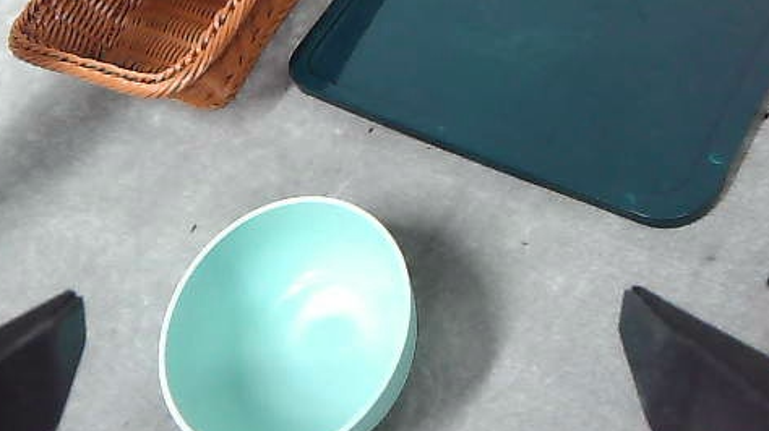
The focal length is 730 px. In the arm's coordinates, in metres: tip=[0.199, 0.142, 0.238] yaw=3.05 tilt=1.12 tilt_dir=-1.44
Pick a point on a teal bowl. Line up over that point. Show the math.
Teal bowl: pixel (286, 342)
Where the gripper would land: below the image
Offset right in the image ≈ -0.124 m
Offset up in the image ≈ 0.100 m
Image right, in the arm's axes = (cos(yaw), sin(yaw)) = (cos(3.05), sin(3.05)) = (-0.996, 0.091)
Image up, in the arm's axes = (-sin(yaw), cos(yaw)) = (-0.091, -0.996)
Move = offset right × image right + offset up × image up = -0.124 × (-0.996, 0.091) + 0.100 × (-0.091, -0.996) = (0.114, -0.111) m
Goal = tip + move = (0.199, 0.142) + (0.114, -0.111) = (0.313, 0.031) m
Length of the move = √(0.114² + (-0.111)²) = 0.159 m
Lined up already (within 0.02 m)? 0.159 ≥ 0.02, so no
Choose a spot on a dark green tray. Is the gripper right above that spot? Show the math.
Dark green tray: pixel (604, 70)
Where the gripper would land: below the image
Offset right in the image ≈ 0.057 m
Offset up in the image ≈ 0.222 m
Image right, in the arm's axes = (cos(yaw), sin(yaw)) = (cos(3.05), sin(3.05)) = (-0.996, 0.091)
Image up, in the arm's axes = (-sin(yaw), cos(yaw)) = (-0.091, -0.996)
Move = offset right × image right + offset up × image up = 0.057 × (-0.996, 0.091) + 0.222 × (-0.091, -0.996) = (-0.077, -0.216) m
Goal = tip + move = (0.199, 0.142) + (-0.077, -0.216) = (0.122, -0.074) m
Length of the move = √((-0.077)² + (-0.216)²) = 0.229 m
Lined up (within 0.02 m)? 0.229 ≥ 0.02, so no
